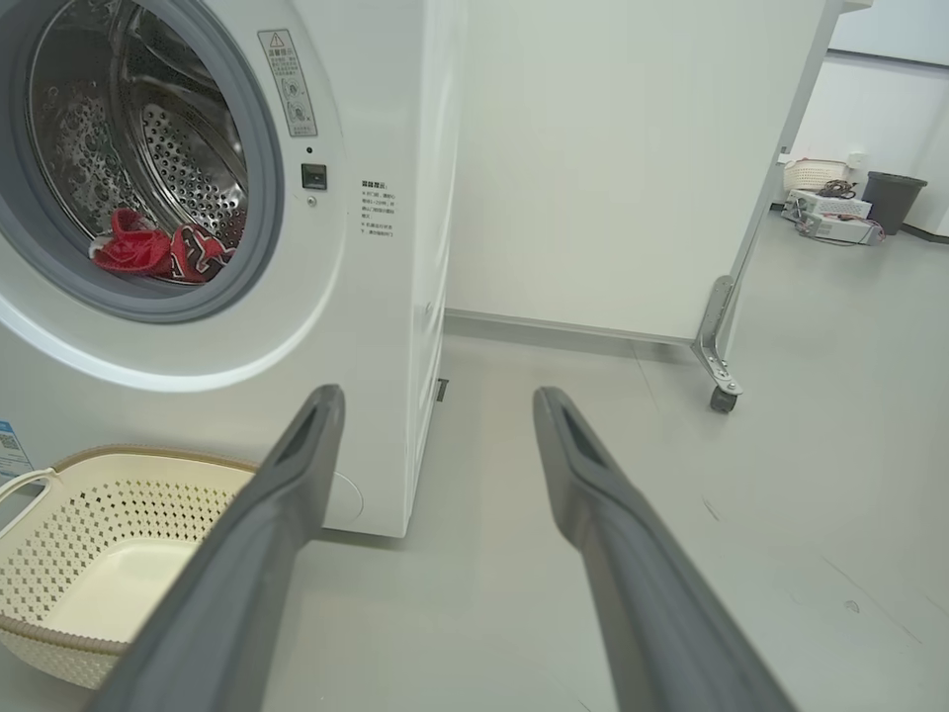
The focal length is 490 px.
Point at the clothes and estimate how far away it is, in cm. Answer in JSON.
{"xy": [159, 253], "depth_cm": 53.9}
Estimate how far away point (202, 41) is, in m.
0.360
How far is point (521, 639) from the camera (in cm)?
53.1
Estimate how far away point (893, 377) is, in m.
1.110
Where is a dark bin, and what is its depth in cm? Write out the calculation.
Pixel: (893, 198)
Opposite edges: (862, 196), (909, 209)
Apparent size = √((909 - 862)² + (209 - 196)²) = 49 px
Physical size ≈ 21.7 cm
Depth = focal length · physical size / apparent size = 490 · 21.7 / 49 = 217.0 cm
